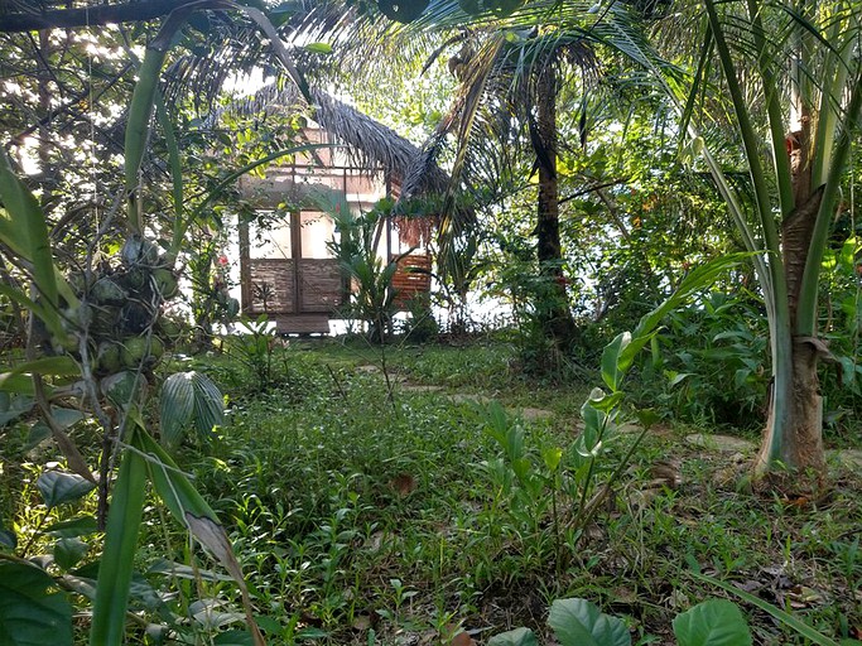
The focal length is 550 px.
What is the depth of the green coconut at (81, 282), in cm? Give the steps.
Opposite edges: (67, 279), (96, 279)
True size ≈ 3.1 cm
Size in pixels = 96 − 67 = 29 px
Distance from the camera = focal length × true size / size in pixels = 550 × 3.1 / 29 = 58.8 cm
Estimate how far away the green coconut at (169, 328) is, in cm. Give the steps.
Opposite edges: (154, 327), (184, 327)
True size ≈ 3.6 cm
Size in pixels = 184 − 154 = 30 px
Distance from the camera = focal length × true size / size in pixels = 550 × 3.6 / 30 = 66.0 cm
